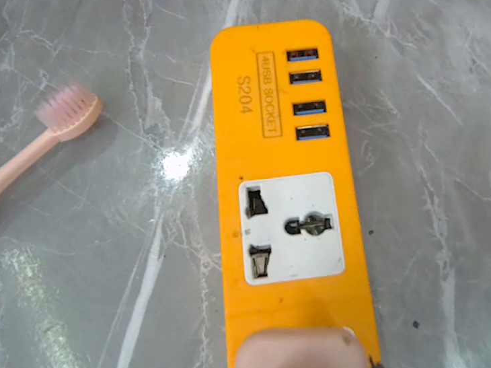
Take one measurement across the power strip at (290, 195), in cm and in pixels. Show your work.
Actual span ≈ 4.8 cm
Endpoints: (219, 207), (354, 186)
Span in pixels = √((354 − 219)² + (207 − 186)²) = 137 px
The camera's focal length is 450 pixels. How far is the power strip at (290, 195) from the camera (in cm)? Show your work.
Depth = focal length × actual span ÷ span in pixels = 450 × 4.8 ÷ 137 = 15.8 cm
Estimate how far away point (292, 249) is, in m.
0.15
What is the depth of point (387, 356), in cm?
17.2
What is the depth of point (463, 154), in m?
0.20
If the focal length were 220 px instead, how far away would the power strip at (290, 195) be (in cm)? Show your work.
Depth = focal length × actual span ÷ span in pixels = 220 × 4.8 ÷ 137 = 7.7 cm
